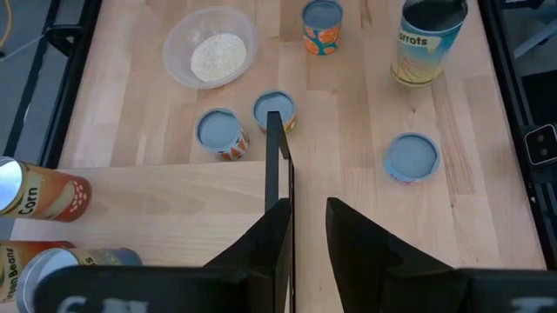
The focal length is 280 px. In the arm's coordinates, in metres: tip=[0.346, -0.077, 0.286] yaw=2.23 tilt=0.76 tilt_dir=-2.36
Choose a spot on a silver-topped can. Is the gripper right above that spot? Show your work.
Silver-topped can: pixel (221, 135)
Spot straight below the gripper: (314, 258)
Error right in the picture ≈ -0.120 m
Error up in the picture ≈ 0.159 m
Picture right, in the arm's axes = (cos(yaw), sin(yaw)) = (cos(2.23), sin(2.23)) = (-0.612, 0.790)
Picture up, in the arm's axes = (-sin(yaw), cos(yaw)) = (-0.790, -0.612)
Move = error right × picture right + error up × picture up = -0.120 × (-0.612, 0.790) + 0.159 × (-0.790, -0.612) = (-0.052, -0.192) m
Target = tip + move = (0.346, -0.077) + (-0.052, -0.192) = (0.294, -0.269) m
Distance to move = √((-0.052)² + (-0.192)²) = 0.199 m
Lined up (within 0.02 m)? 0.199 ≥ 0.02, so no
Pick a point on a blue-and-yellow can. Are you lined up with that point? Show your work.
Blue-and-yellow can: pixel (432, 21)
Spot straight below the gripper: (314, 258)
Error right in the picture ≈ 0.145 m
Error up in the picture ≈ 0.239 m
Picture right, in the arm's axes = (cos(yaw), sin(yaw)) = (cos(2.23), sin(2.23)) = (-0.612, 0.790)
Picture up, in the arm's axes = (-sin(yaw), cos(yaw)) = (-0.790, -0.612)
Move = error right × picture right + error up × picture up = 0.145 × (-0.612, 0.790) + 0.239 × (-0.790, -0.612) = (-0.278, -0.032) m
Target = tip + move = (0.346, -0.077) + (-0.278, -0.032) = (0.068, -0.109) m
Distance to move = √((-0.278)² + (-0.032)²) = 0.280 m
Lined up (within 0.02 m)? 0.280 ≥ 0.02, so no
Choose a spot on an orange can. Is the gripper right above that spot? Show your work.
Orange can: pixel (45, 194)
Spot straight below the gripper: (314, 258)
Error right in the picture ≈ -0.313 m
Error up in the picture ≈ 0.067 m
Picture right, in the arm's axes = (cos(yaw), sin(yaw)) = (cos(2.23), sin(2.23)) = (-0.612, 0.790)
Picture up, in the arm's axes = (-sin(yaw), cos(yaw)) = (-0.790, -0.612)
Move = error right × picture right + error up × picture up = -0.313 × (-0.612, 0.790) + 0.067 × (-0.790, -0.612) = (0.139, -0.288) m
Target = tip + move = (0.346, -0.077) + (0.139, -0.288) = (0.485, -0.365) m
Distance to move = √(0.139² + (-0.288)²) = 0.320 m
Lined up (within 0.02 m)? 0.320 ≥ 0.02, so no
